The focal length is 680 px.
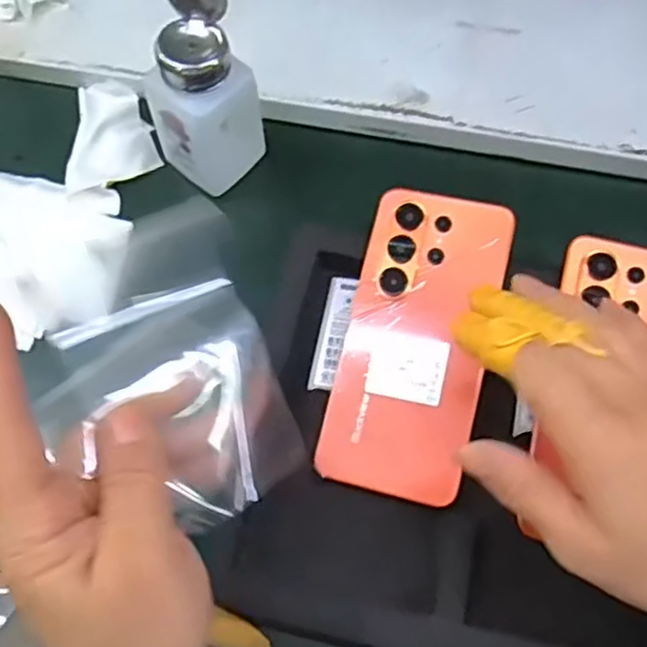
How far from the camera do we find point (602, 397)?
10.00 inches

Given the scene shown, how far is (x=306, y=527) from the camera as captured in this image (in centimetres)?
35.5

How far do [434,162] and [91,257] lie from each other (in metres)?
0.23

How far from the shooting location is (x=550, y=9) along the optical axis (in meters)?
0.49

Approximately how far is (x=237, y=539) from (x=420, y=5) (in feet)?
1.27

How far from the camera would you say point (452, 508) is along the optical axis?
35.2 cm

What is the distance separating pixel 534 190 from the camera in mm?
446

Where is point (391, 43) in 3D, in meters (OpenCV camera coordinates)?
(0.048, -0.196, 0.478)

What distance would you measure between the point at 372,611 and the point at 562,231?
0.866ft

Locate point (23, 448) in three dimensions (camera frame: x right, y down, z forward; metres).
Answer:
(-0.097, 0.041, 0.221)

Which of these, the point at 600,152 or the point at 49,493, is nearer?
the point at 49,493

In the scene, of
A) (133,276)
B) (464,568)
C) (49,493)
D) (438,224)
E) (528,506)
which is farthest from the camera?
(133,276)

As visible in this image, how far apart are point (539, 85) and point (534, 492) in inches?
12.38

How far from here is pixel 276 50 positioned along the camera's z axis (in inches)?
18.52

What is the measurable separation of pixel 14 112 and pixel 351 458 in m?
0.34

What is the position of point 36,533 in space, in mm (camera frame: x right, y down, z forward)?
(-92, 68, 219)

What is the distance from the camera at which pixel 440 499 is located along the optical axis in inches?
13.91

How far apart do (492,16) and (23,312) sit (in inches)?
15.00

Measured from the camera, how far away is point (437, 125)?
45.0cm

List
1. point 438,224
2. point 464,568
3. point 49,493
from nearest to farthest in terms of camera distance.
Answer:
point 49,493
point 464,568
point 438,224

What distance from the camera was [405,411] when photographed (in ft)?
1.21

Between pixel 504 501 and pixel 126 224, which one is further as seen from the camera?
pixel 126 224

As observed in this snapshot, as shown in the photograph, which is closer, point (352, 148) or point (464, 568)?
point (464, 568)
